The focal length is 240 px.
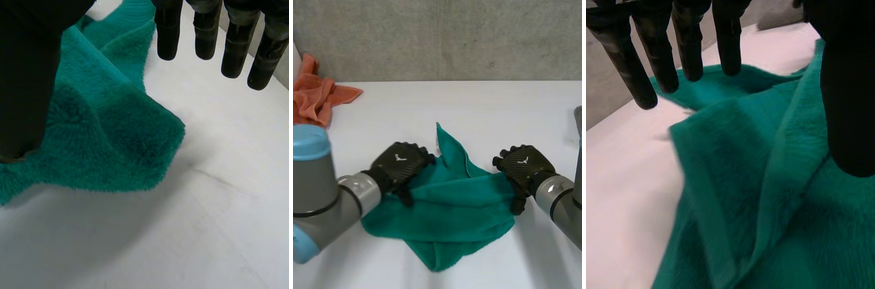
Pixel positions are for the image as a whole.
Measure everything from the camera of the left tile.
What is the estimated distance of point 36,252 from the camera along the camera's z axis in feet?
0.434

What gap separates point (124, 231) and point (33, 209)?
0.058m

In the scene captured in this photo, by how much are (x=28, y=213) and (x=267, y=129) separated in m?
0.344

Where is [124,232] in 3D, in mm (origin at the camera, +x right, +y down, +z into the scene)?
(-13, 58, 159)

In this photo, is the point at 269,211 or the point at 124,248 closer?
the point at 124,248

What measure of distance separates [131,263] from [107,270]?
1.6cm

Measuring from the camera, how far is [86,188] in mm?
167

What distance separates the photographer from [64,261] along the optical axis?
0.135 meters

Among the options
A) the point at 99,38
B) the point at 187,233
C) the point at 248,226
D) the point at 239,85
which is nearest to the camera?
the point at 187,233

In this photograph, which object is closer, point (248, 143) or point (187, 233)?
point (187, 233)

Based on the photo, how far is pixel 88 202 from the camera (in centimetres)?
16.1

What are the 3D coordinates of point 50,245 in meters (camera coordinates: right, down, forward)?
(-0.053, 0.057, 0.137)

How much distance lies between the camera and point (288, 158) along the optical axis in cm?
33.1

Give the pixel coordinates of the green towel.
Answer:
[107, 133]

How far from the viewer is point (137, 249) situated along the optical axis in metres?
0.155

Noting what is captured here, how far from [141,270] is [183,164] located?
0.337ft

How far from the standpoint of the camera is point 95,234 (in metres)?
0.150

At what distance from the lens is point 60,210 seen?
0.151m
